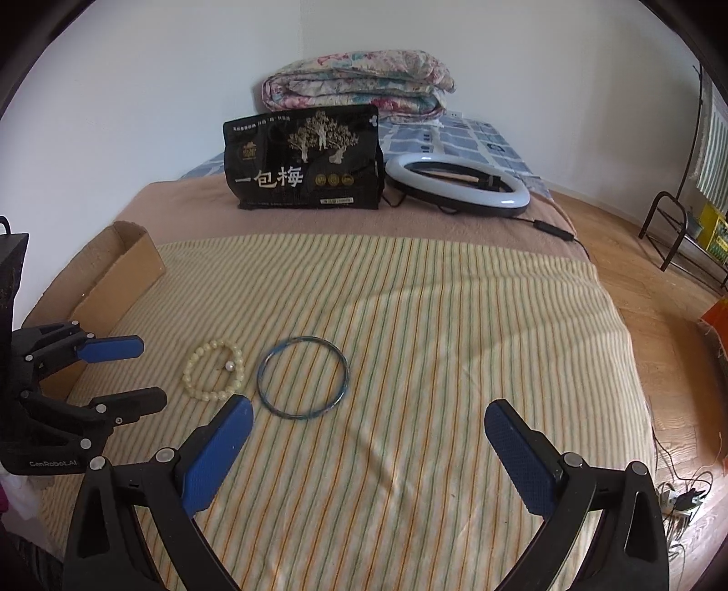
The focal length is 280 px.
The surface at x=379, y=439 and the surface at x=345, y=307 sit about 11.9 centimeters from each other.
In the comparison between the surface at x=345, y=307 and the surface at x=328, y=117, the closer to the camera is the surface at x=345, y=307.
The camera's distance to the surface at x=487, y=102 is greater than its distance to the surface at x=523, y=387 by 85.5 centimeters.
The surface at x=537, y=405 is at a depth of 17.9 centimeters.
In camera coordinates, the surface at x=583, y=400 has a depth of 17.6 centimeters.
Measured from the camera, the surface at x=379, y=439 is 17.3 centimeters away.
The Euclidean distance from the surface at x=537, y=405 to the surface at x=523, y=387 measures 1.9 centimeters.
